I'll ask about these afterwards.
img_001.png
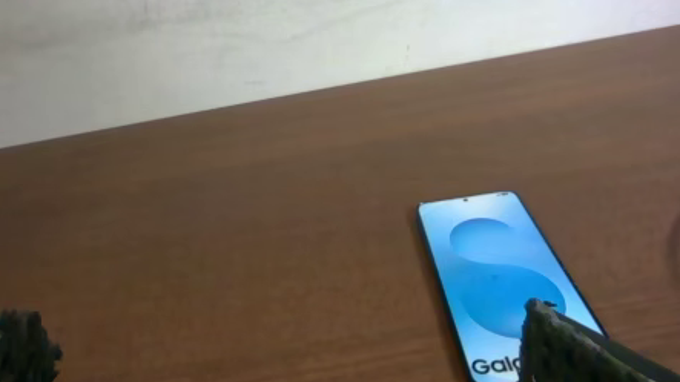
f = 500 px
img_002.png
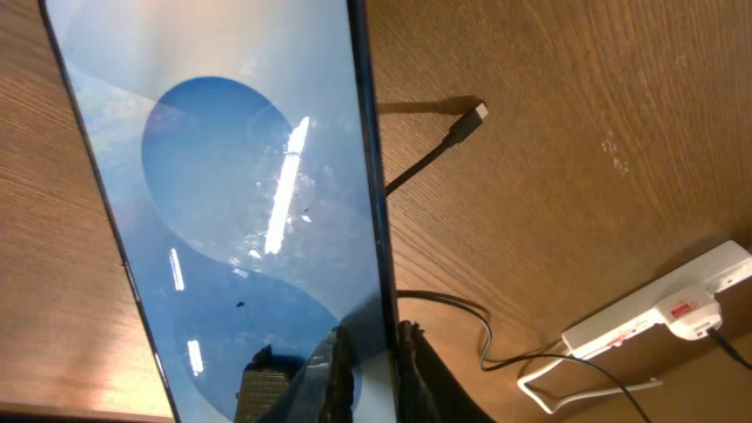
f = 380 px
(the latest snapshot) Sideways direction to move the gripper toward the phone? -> left
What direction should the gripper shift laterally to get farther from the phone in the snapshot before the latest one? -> left
